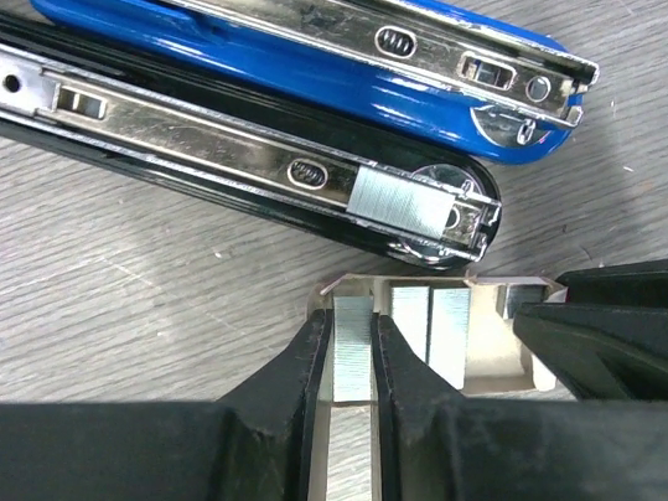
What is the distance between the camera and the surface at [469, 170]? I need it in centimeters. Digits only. 14.2
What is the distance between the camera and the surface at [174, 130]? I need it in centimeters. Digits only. 11.9
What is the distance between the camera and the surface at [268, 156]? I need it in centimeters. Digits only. 12.1
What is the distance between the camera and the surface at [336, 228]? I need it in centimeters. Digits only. 14.1
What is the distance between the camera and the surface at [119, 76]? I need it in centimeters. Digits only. 12.2
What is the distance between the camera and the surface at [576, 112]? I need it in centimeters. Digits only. 11.9
